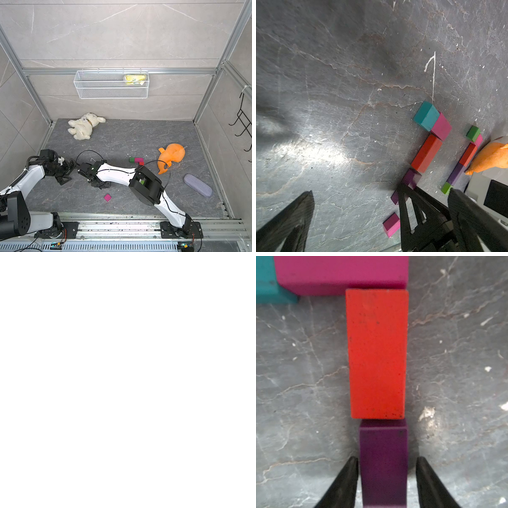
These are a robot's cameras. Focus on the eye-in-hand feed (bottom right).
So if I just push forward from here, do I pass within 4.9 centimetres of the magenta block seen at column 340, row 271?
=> No
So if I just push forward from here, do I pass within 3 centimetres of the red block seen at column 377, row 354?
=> No
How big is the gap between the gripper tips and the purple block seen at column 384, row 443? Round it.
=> About 3 centimetres
